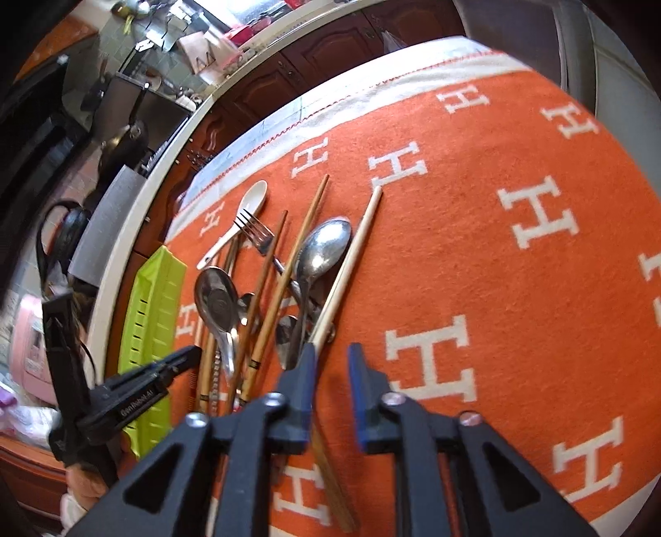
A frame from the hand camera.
in the picture how much farther away pixel (438, 181) is than pixel (474, 307) ~38mm
How far does the camera sit from pixel (294, 318)? ~169mm
Say the depth of pixel (445, 450). ~62mm
